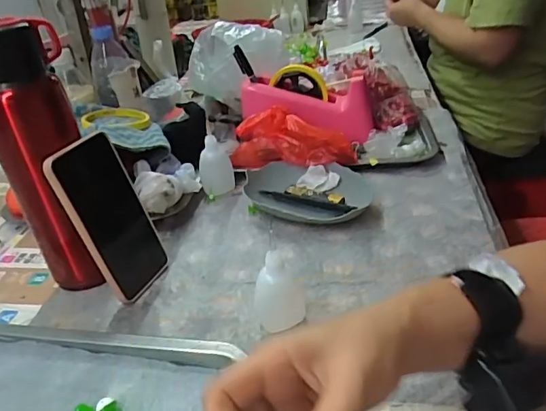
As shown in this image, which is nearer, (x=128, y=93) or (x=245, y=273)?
(x=245, y=273)

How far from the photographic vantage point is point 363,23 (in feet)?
4.40

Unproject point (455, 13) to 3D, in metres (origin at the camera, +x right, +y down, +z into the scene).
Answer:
(0.387, -0.405, 1.010)

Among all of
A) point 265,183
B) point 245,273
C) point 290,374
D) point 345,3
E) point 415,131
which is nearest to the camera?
point 290,374

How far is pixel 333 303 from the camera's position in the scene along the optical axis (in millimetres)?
447

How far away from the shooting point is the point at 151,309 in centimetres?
47.1

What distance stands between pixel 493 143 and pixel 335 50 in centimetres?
43.0

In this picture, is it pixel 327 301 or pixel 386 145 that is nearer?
pixel 327 301

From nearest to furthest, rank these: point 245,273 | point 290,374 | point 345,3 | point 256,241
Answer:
1. point 290,374
2. point 245,273
3. point 256,241
4. point 345,3

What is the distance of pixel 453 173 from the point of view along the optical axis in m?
0.61

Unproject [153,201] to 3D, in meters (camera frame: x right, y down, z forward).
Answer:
(-0.143, -0.004, 0.569)

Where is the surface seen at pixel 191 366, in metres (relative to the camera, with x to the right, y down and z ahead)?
(-0.068, 0.133, 0.393)

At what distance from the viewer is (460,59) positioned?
3.460 feet

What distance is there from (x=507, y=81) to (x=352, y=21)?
1.673 feet

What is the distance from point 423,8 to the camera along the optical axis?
3.472 feet

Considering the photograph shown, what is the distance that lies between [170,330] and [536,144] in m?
1.01

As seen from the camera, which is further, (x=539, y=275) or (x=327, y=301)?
(x=327, y=301)

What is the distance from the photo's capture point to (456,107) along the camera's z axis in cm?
106.4

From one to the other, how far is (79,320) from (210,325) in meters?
0.14

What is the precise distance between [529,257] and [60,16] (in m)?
0.77

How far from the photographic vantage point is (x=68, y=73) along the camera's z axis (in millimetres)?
709

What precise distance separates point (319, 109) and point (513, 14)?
1.641ft

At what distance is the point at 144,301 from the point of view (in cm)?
48.4
